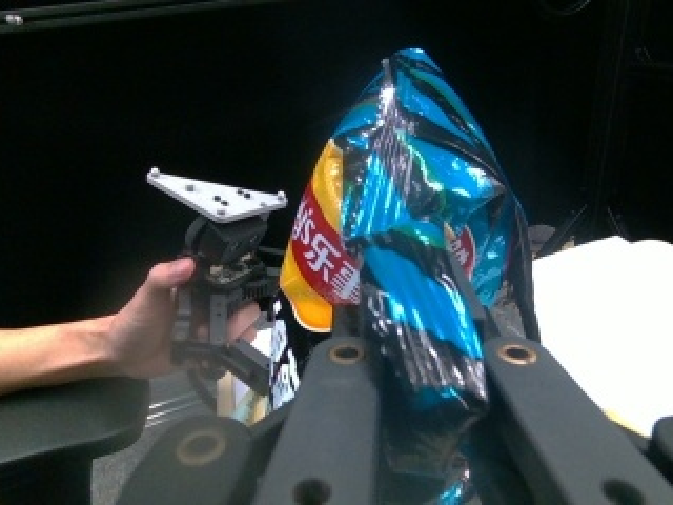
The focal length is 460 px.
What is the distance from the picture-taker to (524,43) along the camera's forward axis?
4.187ft

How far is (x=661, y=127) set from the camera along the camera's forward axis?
3.930ft

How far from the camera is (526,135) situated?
1416 millimetres

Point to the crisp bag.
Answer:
(396,179)

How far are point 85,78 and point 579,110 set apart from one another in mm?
1380

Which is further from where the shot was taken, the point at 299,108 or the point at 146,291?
the point at 299,108

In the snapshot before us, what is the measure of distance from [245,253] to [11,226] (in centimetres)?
111.5

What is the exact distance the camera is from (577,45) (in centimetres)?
131.4

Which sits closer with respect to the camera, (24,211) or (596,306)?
(596,306)

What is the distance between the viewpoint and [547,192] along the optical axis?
4.986ft

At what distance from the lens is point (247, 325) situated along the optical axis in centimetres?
31.2

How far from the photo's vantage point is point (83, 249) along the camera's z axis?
1.238 metres

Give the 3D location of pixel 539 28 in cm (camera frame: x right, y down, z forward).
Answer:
(58.3, -64.3, 127.0)

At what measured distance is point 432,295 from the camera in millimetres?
81

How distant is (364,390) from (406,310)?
19 millimetres

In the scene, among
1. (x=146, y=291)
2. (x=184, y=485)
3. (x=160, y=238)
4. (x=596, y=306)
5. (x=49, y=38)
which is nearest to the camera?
(x=184, y=485)

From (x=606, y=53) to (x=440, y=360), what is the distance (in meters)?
1.507

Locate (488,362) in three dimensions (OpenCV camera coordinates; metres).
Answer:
(0.024, 0.018, 0.072)
